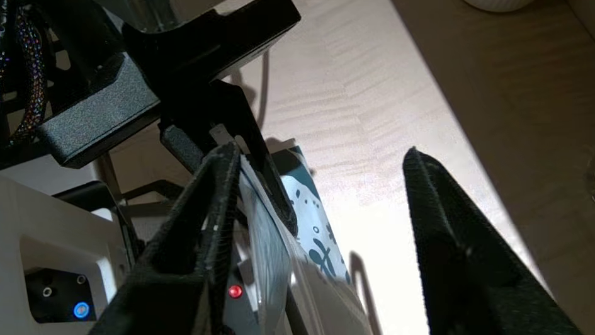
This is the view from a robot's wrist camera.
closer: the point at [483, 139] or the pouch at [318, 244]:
pouch at [318, 244]
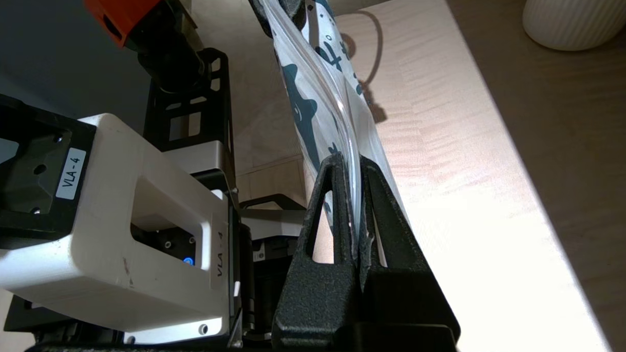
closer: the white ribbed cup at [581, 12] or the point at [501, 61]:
white ribbed cup at [581, 12]
